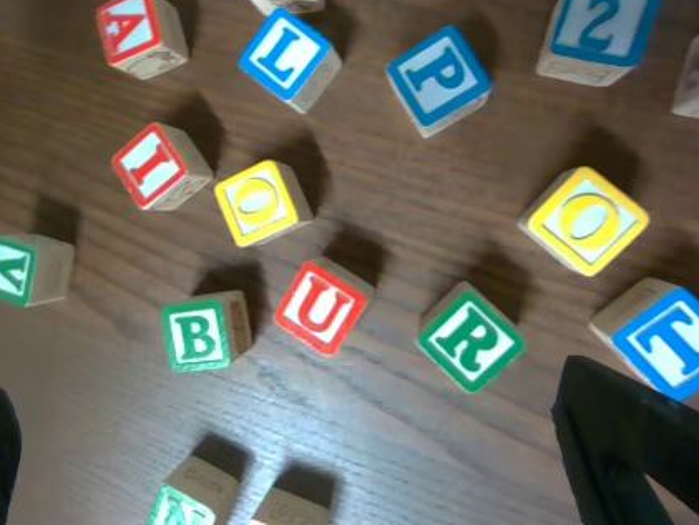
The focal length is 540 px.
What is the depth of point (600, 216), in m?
0.191
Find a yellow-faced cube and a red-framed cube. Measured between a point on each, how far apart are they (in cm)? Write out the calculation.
Yellow-faced cube: at (583, 220), depth ≈ 19.3 cm
Red-framed cube: at (329, 294), depth ≈ 22.0 cm
Gap in the image plane ≈ 9.4 cm
Depth gap = 22.0 - 19.3 = 2.7 cm
Straight-line distance = √(gap in the image plane² + depth gap²) = √(9.4² + 2.7²) = 9.8 cm
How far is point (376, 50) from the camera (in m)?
0.243
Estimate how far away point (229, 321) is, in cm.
24.1
